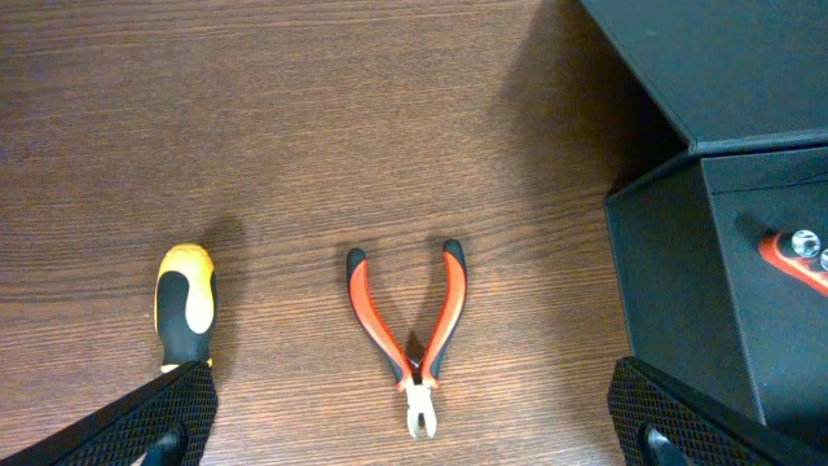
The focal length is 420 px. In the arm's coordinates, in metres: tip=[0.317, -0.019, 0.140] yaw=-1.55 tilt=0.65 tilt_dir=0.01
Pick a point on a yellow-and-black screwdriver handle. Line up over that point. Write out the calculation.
Yellow-and-black screwdriver handle: pixel (184, 302)
Where the gripper would land: (411, 343)
Gap right in the image ≈ -0.117 m
Gap up in the image ≈ 0.020 m
Image right, in the arm's axes = (cos(yaw), sin(yaw)) = (cos(-1.55), sin(-1.55)) = (0.021, -1.000)
Image up, in the arm's axes = (-sin(yaw), cos(yaw)) = (1.000, 0.021)
Move = gap right · image right + gap up · image up = -0.117 · (0.021, -1.000) + 0.020 · (1.000, 0.021) = (0.018, 0.117) m
Goal = tip + move = (0.317, -0.019) + (0.018, 0.117) = (0.335, 0.098) m
Length of the move = √(0.018² + 0.117²) = 0.118 m
Lined up already (within 0.02 m)? 0.118 ≥ 0.02, so no
